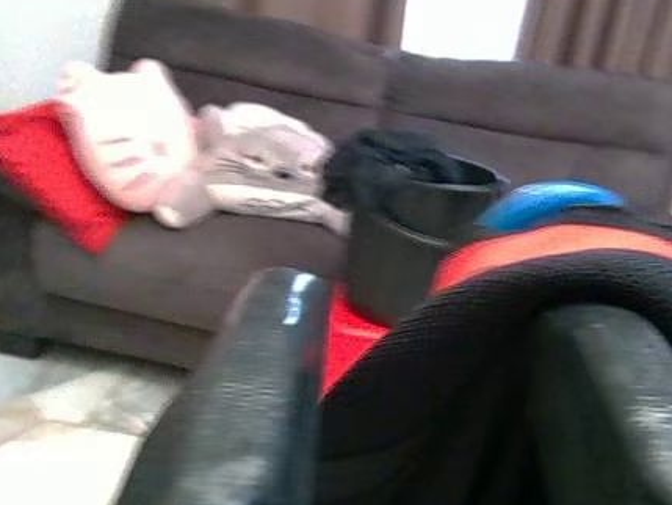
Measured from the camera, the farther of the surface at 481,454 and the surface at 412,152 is the surface at 412,152.
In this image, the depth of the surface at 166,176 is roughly 143 centimeters.
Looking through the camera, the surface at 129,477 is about 6 centimeters away.
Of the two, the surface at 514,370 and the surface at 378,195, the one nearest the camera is the surface at 514,370.
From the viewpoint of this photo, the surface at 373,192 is 103 centimeters away.
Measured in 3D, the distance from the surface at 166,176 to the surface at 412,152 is 62 centimeters.
